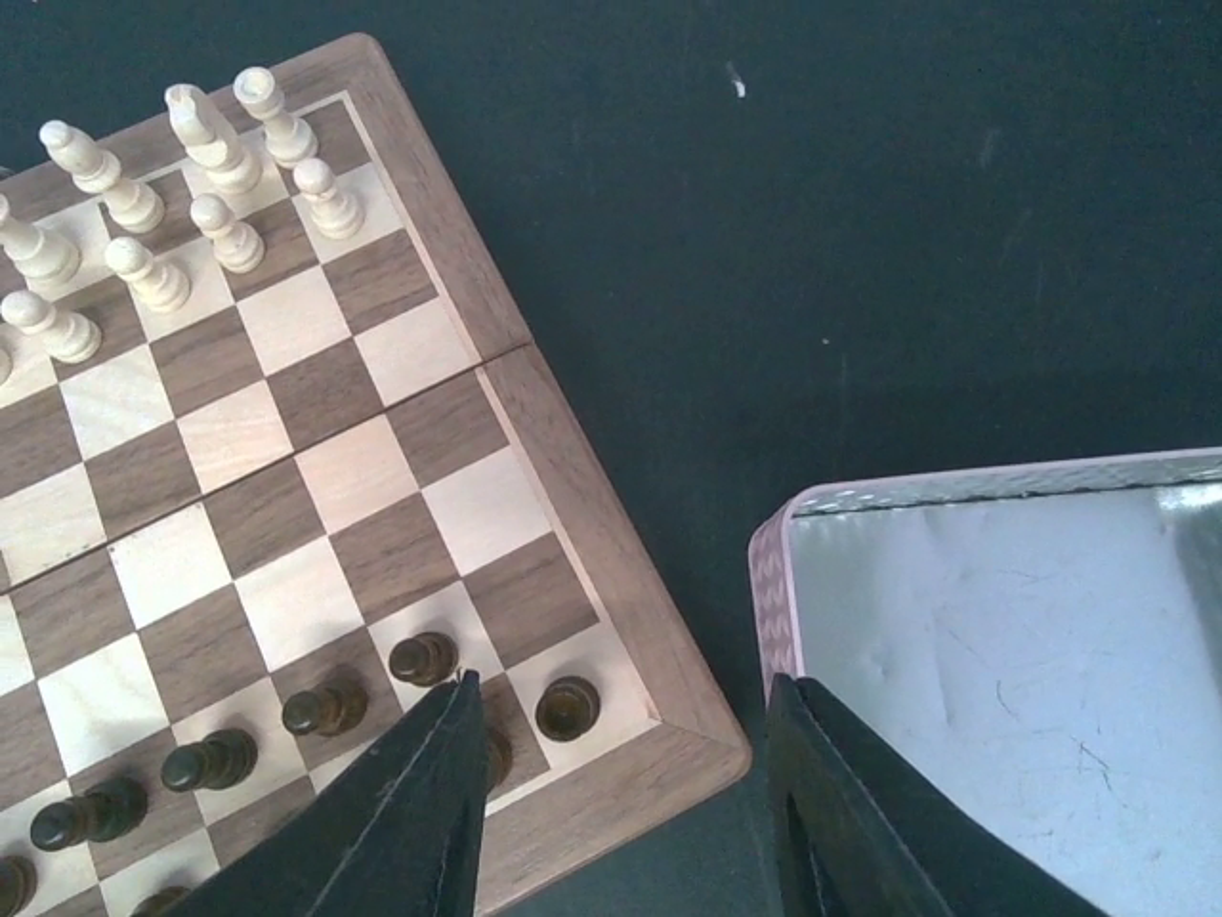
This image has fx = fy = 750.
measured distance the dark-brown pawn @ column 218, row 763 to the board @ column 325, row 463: 3.4 in
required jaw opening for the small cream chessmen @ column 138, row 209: 0.6 in
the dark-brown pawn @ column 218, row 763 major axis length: 1.1 in
